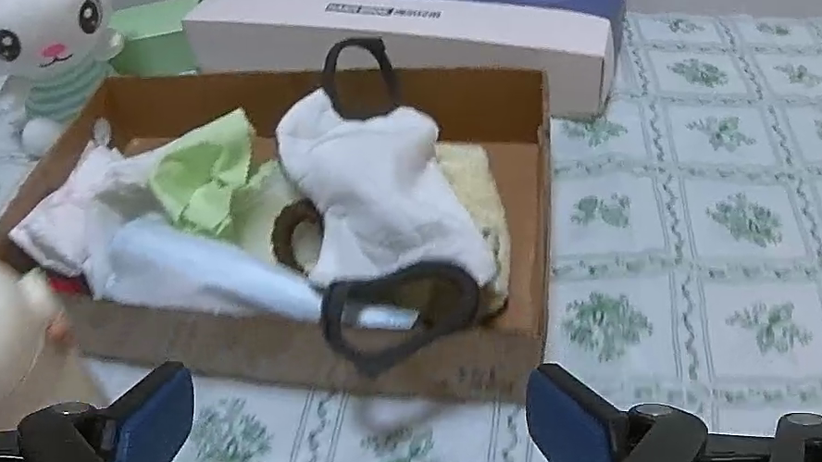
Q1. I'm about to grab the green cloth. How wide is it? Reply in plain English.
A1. Approximately 0.062 meters.

